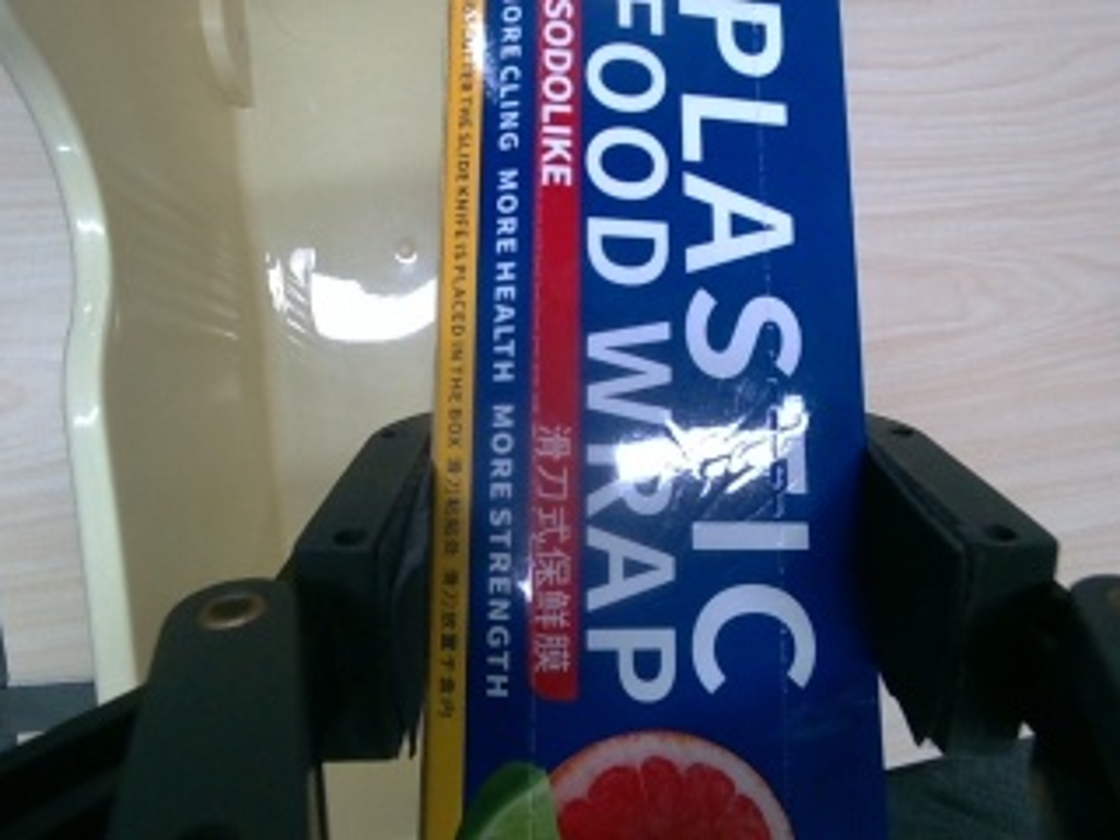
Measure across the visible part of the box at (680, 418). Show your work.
Real size ≈ 5.3 cm
Edge pixels: (435, 418), (862, 418)
Size in the image = 862 - 435 = 427 px
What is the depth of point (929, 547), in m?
0.08
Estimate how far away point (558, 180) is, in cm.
9.6
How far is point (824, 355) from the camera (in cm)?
9.6
